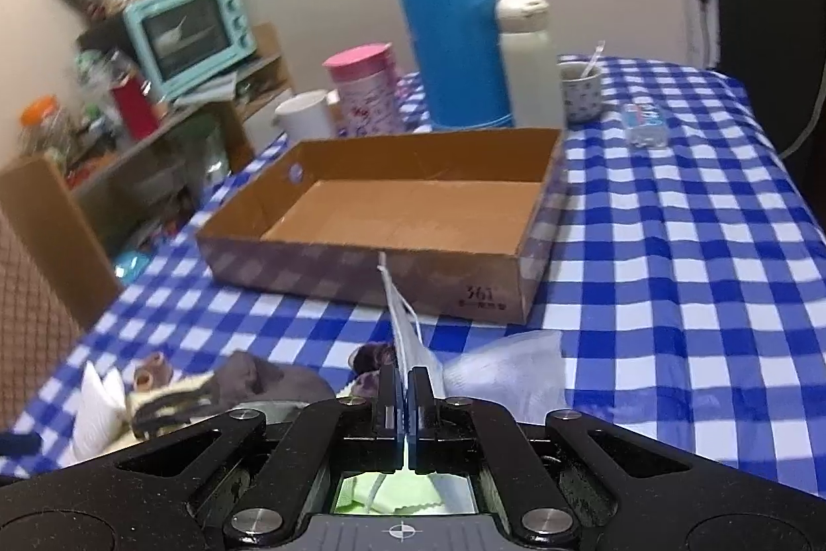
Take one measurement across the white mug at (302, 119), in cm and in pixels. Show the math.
True span ≈ 8.3 cm
Opposite edges: (278, 126), (331, 113)
Span in pixels = √((331 − 278)² + (126 − 113)²) = 55 px
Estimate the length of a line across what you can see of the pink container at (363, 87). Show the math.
True span ≈ 8.4 cm
Opposite edges: (338, 95), (396, 87)
Span in pixels = √((396 − 338)² + (95 − 87)²) = 59 px
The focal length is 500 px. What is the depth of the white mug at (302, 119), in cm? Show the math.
Distance from the camera = focal length × true span ÷ span in pixels = 500 × 8.3 ÷ 55 = 75.5 cm
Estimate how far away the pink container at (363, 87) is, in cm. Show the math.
Distance from the camera = focal length × true span ÷ span in pixels = 500 × 8.4 ÷ 59 = 71.2 cm
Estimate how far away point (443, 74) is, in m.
0.602
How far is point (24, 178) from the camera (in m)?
0.816
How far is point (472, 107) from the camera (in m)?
0.618
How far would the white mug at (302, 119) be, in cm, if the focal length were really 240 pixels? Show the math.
Distance from the camera = focal length × true span ÷ span in pixels = 240 × 8.3 ÷ 55 = 36.2 cm
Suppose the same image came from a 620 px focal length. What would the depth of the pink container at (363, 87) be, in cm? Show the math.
Distance from the camera = focal length × true span ÷ span in pixels = 620 × 8.4 ÷ 59 = 88.3 cm
